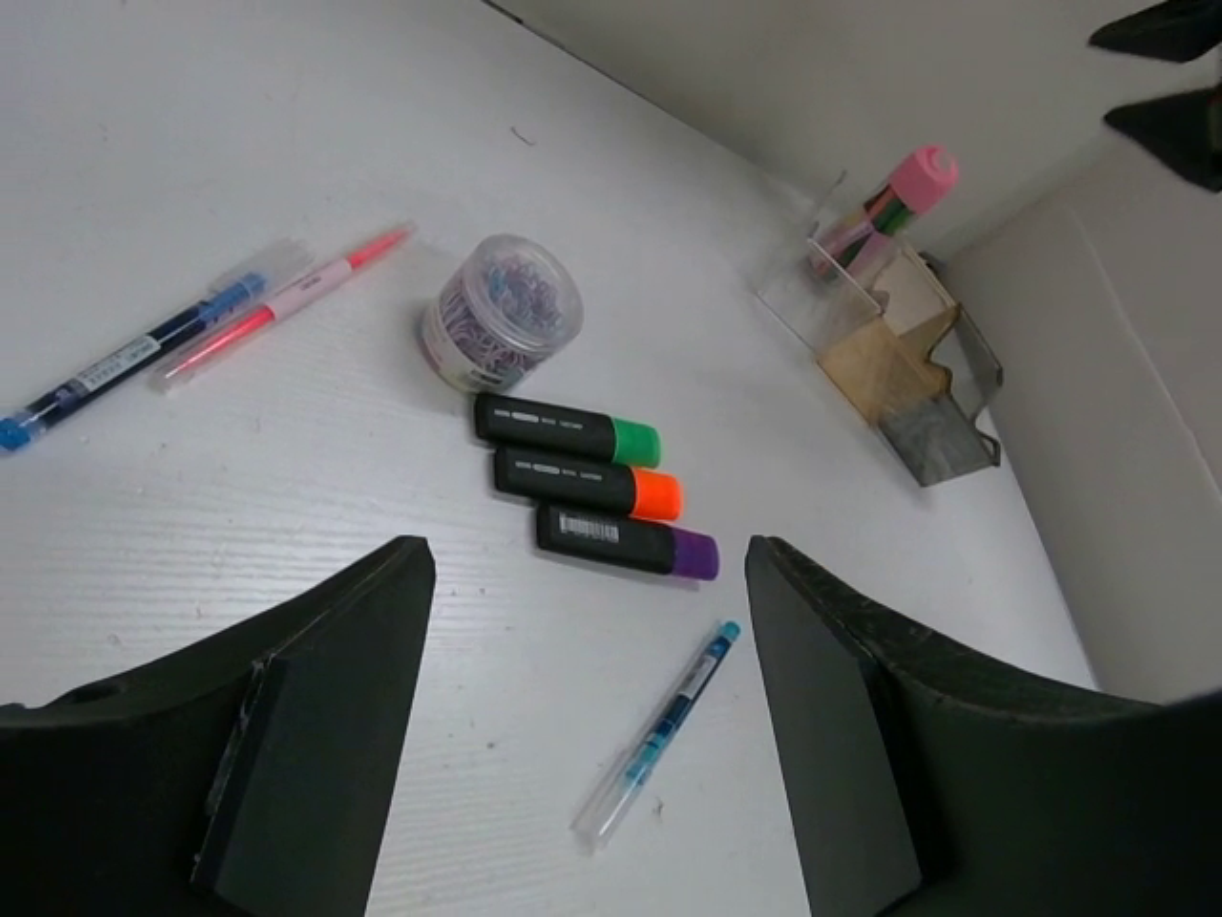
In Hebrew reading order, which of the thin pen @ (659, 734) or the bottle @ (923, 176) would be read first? The bottle
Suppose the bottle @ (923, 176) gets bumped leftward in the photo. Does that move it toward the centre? Yes
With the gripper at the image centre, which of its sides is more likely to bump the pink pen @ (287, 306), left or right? Left
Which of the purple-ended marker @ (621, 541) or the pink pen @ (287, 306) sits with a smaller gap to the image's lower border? The purple-ended marker
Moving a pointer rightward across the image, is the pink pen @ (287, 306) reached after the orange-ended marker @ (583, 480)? No
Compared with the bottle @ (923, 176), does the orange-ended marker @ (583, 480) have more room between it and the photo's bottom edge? No
